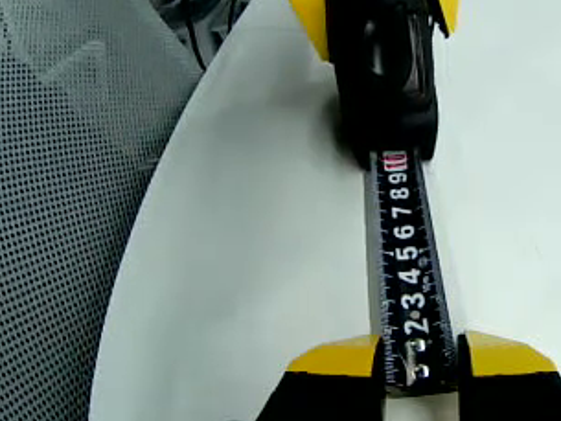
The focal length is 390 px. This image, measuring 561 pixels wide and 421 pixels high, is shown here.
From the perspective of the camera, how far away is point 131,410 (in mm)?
145

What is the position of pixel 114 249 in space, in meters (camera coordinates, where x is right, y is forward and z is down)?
(-0.103, 0.223, 0.026)

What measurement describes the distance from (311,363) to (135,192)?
18.9cm

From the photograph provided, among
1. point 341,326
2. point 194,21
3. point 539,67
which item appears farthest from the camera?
point 194,21

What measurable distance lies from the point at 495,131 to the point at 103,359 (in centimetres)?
22.8

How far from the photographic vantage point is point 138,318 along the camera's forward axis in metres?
0.172

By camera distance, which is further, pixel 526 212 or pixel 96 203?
pixel 96 203

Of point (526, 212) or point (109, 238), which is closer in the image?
point (526, 212)

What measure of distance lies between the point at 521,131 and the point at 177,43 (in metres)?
0.268

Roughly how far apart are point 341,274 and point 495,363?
0.080 m

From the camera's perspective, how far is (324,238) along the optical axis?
0.169 metres

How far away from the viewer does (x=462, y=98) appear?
0.199 meters

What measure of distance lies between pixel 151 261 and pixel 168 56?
0.575 ft

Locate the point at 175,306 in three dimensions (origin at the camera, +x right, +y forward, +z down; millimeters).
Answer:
(-50, 171, 43)

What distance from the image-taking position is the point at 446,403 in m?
0.109

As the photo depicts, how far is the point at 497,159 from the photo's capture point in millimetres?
164

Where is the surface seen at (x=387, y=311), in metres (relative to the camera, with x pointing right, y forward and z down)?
(0.034, 0.125, 0.035)

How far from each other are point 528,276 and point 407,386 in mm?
66

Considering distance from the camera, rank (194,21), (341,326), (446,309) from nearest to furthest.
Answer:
(446,309)
(341,326)
(194,21)

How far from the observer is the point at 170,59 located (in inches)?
11.40

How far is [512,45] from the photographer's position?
219 mm

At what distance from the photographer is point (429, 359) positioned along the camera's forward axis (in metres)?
0.111

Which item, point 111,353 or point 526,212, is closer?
point 526,212
